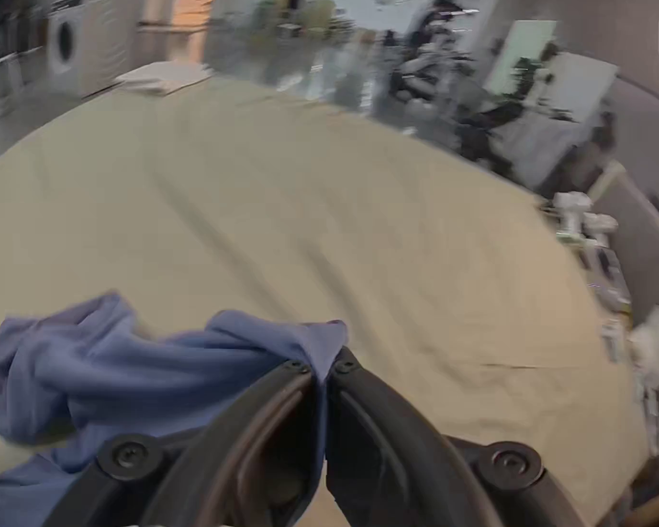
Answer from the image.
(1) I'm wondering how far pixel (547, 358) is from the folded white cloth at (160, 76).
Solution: 124.5 cm
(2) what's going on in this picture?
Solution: a black gripper is pinching a piece of bluish-purple fabric over a wide beige surface, with a blurry, cluttered room in the background.
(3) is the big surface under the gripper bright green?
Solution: no, it's beige.
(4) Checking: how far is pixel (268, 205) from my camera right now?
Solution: 40.8 cm
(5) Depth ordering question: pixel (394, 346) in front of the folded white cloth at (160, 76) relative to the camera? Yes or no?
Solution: yes
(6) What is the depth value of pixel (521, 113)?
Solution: 190.9 cm
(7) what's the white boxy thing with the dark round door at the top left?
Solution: it looks like a front-loading washing machine.
